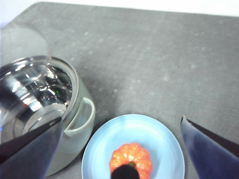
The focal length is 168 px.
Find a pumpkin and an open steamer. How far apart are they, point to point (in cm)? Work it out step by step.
Pumpkin: pixel (130, 160), depth: about 30.0 cm
Open steamer: pixel (33, 93), depth: about 42.8 cm
Gap across the image: about 26.6 cm
Depth gap = 42.8 - 30.0 = 12.8 cm
Straight-line distance = sqrt(gap across the image^2 + depth gap^2) = sqrt(26.6^2 + 12.8^2) = 29.5 cm
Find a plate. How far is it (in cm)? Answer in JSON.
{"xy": [164, 141], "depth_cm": 36.1}
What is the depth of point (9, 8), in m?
0.916
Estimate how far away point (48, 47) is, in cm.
63.3
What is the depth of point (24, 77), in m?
0.397
